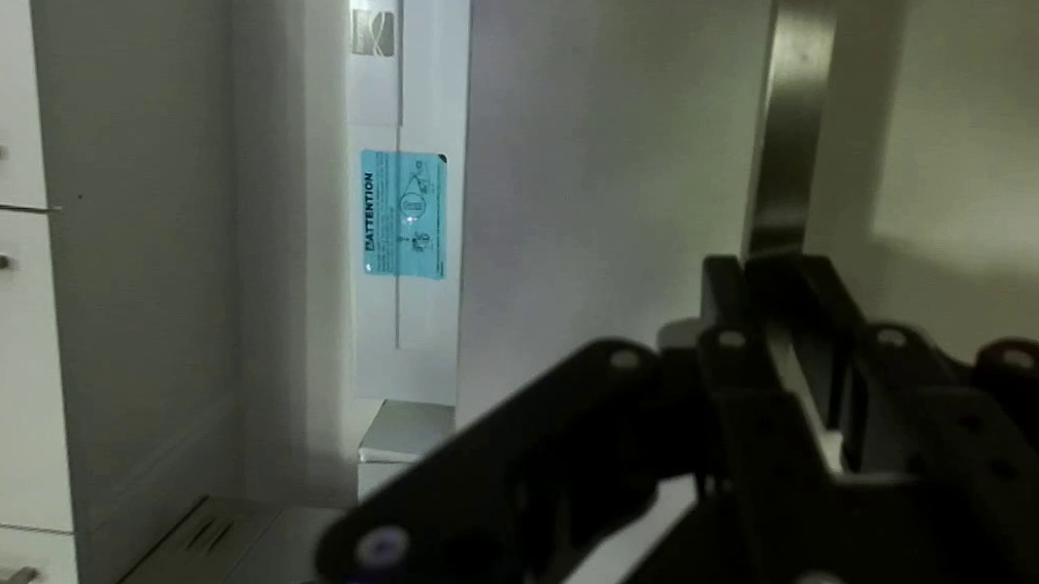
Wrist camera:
Longest visible extent of the blue label in mm? Just the number.
91
Tell me if the blue label would slide into a 110 mm opening without touching the sides.
Yes.
Compute the depth of the blue label in camera coordinates. Give it in mm. Just the number.
540
